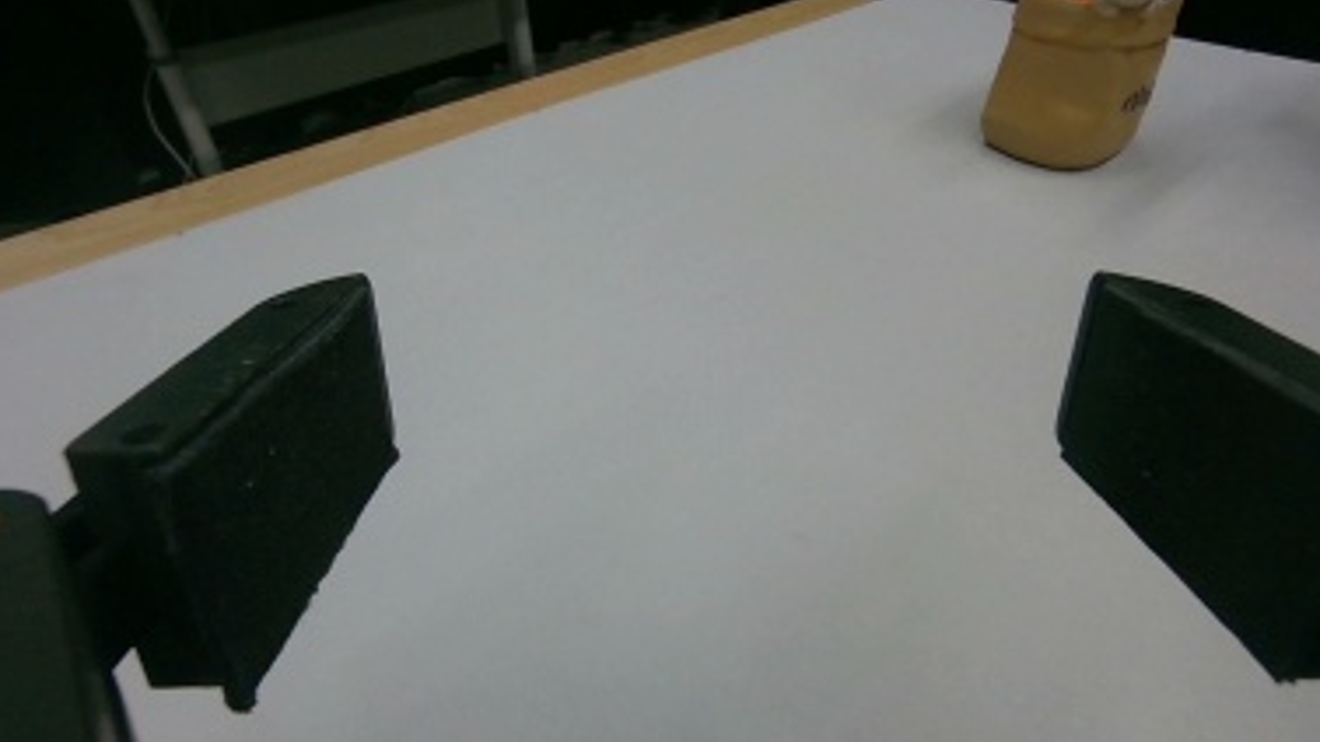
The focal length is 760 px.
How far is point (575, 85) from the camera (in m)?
0.54
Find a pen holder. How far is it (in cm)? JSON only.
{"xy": [1083, 57], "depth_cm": 34.9}
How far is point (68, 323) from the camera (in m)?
0.30
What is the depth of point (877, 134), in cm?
42.1
